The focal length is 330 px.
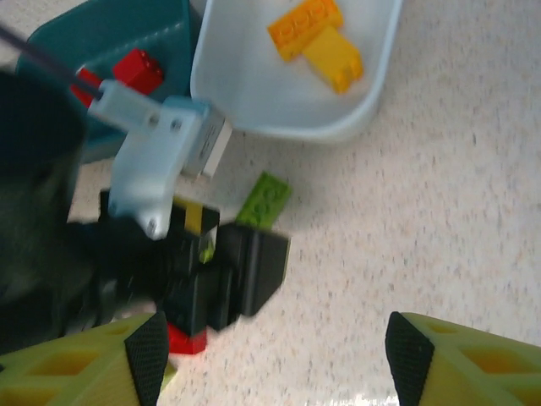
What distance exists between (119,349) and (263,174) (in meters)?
0.247

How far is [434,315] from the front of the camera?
0.823 ft

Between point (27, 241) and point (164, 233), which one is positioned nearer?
point (27, 241)

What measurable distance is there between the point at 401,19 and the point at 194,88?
191 millimetres

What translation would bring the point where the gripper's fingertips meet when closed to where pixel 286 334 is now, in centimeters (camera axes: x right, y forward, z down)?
(1.2, 19.9, 7.9)

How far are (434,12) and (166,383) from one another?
42.4cm

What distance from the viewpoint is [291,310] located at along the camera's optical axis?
0.293 meters

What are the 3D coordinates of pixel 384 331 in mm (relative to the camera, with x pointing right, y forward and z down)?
(90, 262, 100)

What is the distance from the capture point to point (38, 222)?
0.321 ft

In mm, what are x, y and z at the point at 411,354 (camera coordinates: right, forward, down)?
(33, 78, 35)

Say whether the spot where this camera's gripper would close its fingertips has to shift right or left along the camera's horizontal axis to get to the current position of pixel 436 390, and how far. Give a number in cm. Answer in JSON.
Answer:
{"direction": "right", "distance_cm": 3.2}

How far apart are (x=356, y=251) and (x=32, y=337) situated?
0.732 feet

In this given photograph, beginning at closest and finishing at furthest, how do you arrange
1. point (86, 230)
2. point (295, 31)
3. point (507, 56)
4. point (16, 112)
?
point (16, 112) → point (86, 230) → point (507, 56) → point (295, 31)

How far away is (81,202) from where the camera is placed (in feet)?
1.350

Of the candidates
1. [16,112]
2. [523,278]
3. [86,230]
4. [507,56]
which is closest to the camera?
[16,112]

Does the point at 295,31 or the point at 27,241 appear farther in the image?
the point at 295,31

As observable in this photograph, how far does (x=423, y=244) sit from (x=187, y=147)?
0.640ft

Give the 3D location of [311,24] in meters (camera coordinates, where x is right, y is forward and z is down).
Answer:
(0.036, 0.297, -0.164)

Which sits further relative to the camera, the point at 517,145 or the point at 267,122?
the point at 267,122

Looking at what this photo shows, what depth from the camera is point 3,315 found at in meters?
0.122

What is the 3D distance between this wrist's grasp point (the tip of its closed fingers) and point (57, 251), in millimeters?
84

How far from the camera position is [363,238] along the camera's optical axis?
0.277 meters

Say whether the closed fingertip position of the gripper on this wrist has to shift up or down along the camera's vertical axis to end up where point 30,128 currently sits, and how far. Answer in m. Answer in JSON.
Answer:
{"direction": "up", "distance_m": 0.057}

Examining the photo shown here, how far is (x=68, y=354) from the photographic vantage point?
6.9cm

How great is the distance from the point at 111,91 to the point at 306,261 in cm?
20.0

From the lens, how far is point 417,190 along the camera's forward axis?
0.266 meters

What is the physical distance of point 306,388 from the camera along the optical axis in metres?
0.280
